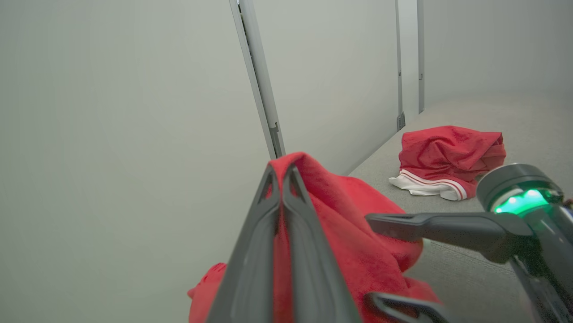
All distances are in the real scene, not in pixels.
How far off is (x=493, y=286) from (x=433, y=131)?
291 millimetres

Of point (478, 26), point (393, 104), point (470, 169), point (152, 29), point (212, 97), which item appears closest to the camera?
point (470, 169)

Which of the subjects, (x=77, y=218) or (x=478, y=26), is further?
(x=478, y=26)

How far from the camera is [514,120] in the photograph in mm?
636

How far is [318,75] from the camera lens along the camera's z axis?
0.863 metres

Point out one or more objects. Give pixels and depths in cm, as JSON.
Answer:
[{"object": "grey seat", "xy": [528, 116], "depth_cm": 64.0}]

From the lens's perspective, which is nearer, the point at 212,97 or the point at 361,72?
the point at 212,97

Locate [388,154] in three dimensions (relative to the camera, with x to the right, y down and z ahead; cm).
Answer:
(31.2, 0.1, 67.0)

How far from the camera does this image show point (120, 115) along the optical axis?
44.7cm

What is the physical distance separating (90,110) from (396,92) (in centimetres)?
154.2

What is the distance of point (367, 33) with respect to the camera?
1084 millimetres

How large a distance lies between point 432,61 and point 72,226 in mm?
1679

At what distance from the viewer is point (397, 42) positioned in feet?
4.380

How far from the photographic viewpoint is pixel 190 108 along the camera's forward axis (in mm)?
545

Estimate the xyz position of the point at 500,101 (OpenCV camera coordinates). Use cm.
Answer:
(82.3, -19.8, 80.6)

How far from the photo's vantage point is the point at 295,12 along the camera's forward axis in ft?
2.424

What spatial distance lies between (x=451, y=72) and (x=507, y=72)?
25.3cm

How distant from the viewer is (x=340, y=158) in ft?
3.486
